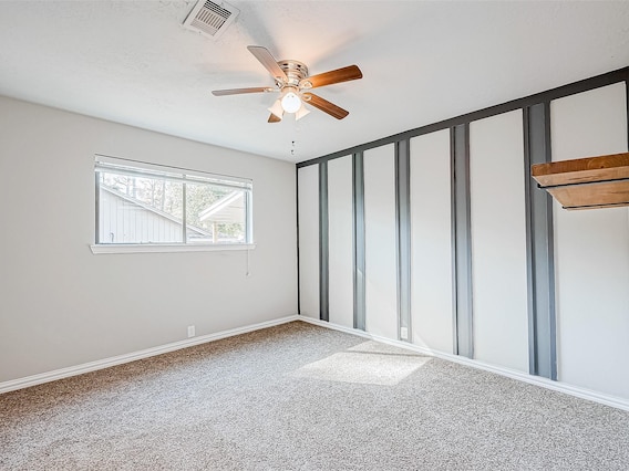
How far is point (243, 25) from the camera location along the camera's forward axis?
75.2 inches

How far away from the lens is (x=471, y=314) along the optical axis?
3.12 m

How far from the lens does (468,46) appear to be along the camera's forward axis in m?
2.07

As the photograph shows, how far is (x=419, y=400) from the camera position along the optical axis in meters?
2.49

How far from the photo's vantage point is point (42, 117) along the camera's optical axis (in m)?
3.06

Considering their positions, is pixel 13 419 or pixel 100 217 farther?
pixel 100 217

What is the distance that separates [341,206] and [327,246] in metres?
0.62

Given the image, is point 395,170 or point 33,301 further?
point 395,170

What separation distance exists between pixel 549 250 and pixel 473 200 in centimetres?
78

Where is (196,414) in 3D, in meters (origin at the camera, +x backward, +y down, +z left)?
(-2.40, 1.29, 0.85)

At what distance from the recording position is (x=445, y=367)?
3095 mm

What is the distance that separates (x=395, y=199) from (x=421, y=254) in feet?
2.33

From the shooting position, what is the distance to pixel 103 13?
185 cm

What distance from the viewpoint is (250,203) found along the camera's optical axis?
15.1 ft

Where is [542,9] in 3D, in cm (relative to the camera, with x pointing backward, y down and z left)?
(-174, -124, -125)

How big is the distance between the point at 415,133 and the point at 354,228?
54.1 inches

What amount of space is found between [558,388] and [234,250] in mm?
3688

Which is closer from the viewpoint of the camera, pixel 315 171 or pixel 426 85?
pixel 426 85

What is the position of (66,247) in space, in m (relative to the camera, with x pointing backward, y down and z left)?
(-3.16, 0.11, 2.30)

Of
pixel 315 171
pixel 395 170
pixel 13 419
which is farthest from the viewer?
pixel 315 171

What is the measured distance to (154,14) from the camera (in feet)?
6.05

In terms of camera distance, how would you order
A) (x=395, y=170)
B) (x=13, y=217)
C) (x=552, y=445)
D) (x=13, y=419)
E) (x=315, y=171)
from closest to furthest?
(x=552, y=445), (x=13, y=419), (x=13, y=217), (x=395, y=170), (x=315, y=171)

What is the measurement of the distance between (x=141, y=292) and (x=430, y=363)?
311 centimetres
